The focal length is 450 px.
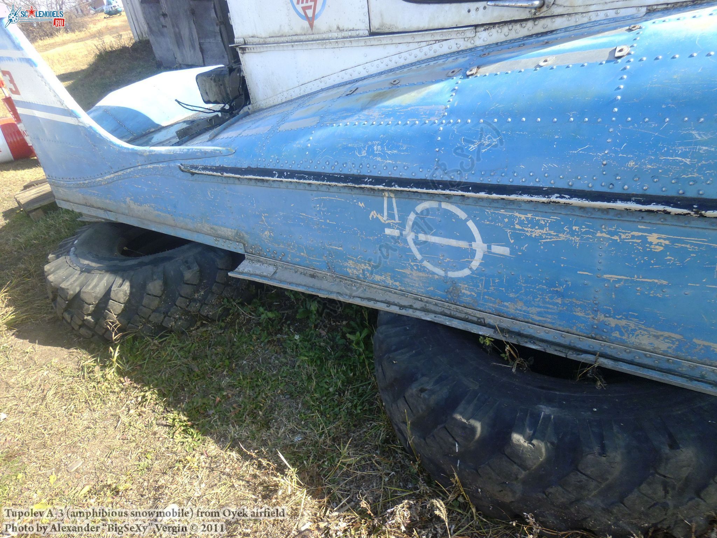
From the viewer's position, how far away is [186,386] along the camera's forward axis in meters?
2.96

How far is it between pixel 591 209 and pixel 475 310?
655 millimetres

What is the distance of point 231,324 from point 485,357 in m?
1.96

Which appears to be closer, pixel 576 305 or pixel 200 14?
pixel 576 305

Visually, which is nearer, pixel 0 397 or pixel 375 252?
pixel 375 252

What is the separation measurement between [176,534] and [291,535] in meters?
0.58

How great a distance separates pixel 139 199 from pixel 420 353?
2.28 m

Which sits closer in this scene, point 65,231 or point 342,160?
point 342,160

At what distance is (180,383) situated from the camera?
2979mm

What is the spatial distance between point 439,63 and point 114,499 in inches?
110

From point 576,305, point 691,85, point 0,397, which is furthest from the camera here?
point 0,397

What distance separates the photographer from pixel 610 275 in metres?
1.65

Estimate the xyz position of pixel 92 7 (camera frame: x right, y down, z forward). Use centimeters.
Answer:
(-1349, -1326, 2294)

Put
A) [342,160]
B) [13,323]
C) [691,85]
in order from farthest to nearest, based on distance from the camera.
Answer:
[13,323] → [342,160] → [691,85]

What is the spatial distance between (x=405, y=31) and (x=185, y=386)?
253 centimetres

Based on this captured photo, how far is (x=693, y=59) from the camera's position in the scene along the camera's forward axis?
1500 millimetres

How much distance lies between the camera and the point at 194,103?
475 centimetres

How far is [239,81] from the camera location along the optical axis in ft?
12.0

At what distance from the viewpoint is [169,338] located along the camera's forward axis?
329 centimetres

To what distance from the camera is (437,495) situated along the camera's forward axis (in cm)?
212

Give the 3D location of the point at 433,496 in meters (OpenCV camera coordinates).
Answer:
(0.35, 1.07, 2.12)

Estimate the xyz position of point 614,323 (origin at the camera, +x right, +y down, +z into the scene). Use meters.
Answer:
(0.97, 0.21, 1.71)

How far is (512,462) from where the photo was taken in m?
1.79
